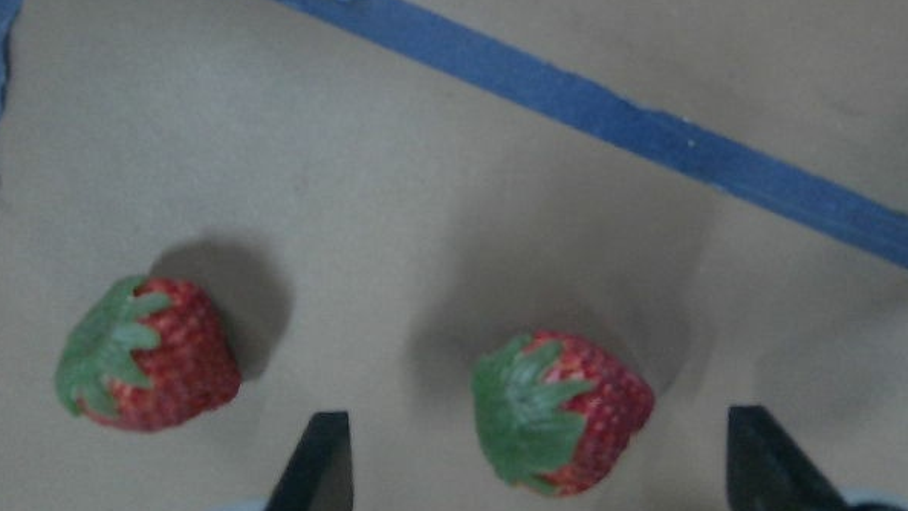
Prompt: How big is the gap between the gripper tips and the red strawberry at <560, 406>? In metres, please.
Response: 0.04 metres

